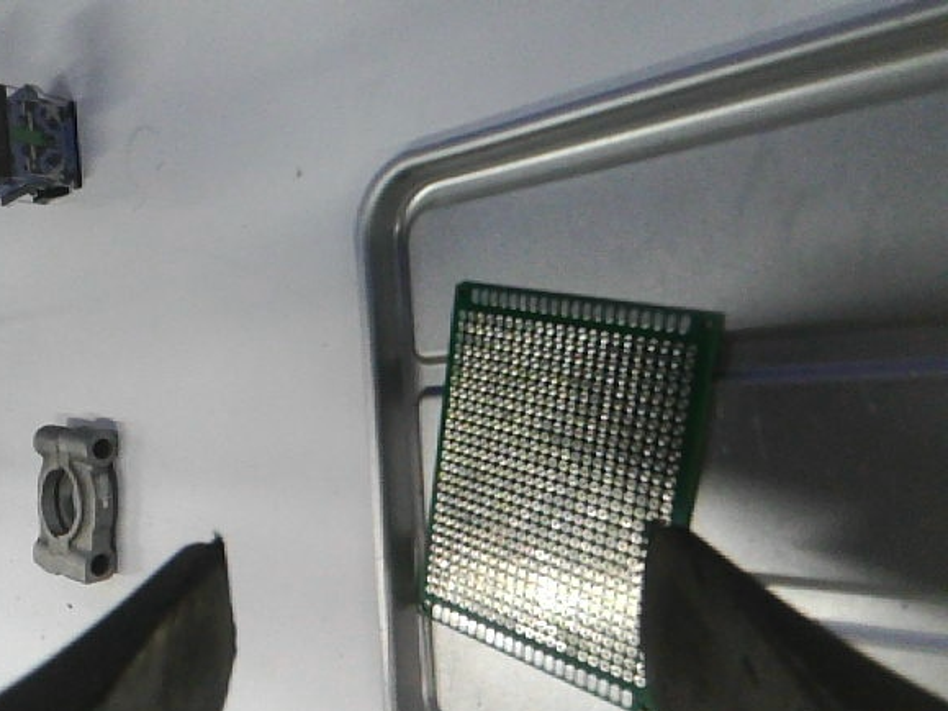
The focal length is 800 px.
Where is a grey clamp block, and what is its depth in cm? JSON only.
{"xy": [76, 479], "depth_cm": 28.1}
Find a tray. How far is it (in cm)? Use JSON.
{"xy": [763, 187], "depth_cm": 14.4}
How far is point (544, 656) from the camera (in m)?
0.173
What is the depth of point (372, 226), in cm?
19.3
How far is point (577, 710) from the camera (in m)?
0.170
